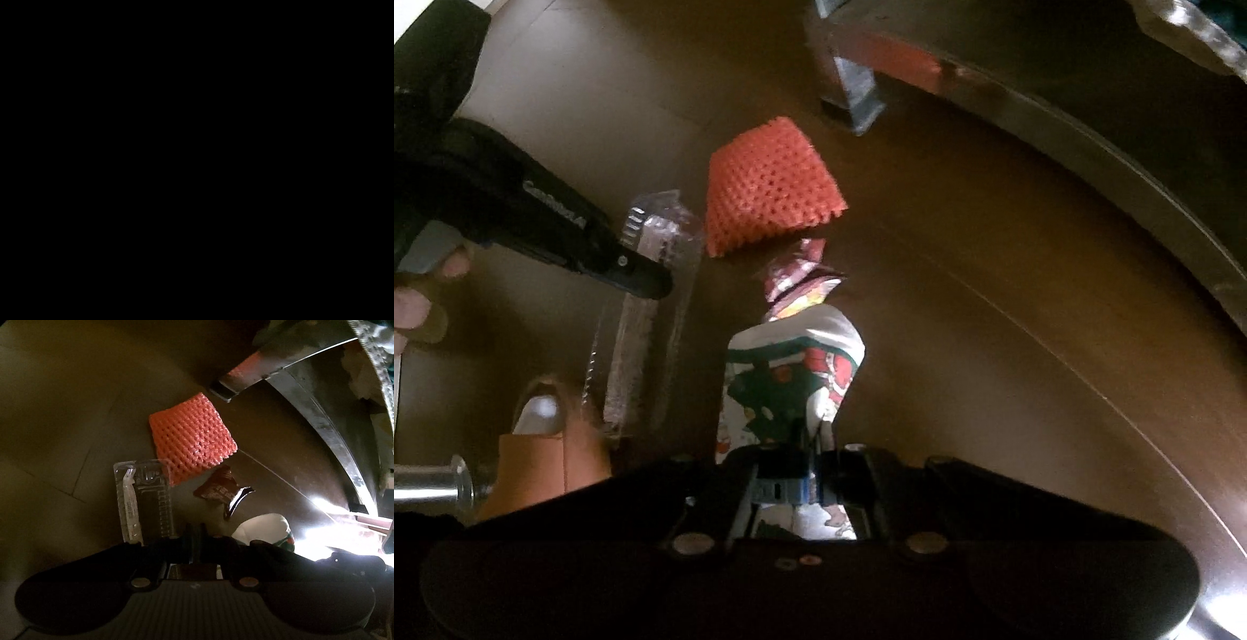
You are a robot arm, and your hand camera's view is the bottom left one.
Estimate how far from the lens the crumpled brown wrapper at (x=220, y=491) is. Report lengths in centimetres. 24.0 centimetres
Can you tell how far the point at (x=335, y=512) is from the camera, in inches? 16.0 inches
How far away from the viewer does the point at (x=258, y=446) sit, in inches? 10.9 inches
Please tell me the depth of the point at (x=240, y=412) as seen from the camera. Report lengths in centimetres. 25.9 centimetres
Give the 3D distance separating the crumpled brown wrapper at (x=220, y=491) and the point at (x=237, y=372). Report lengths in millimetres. 156 millimetres
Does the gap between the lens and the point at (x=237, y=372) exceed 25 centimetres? Nope
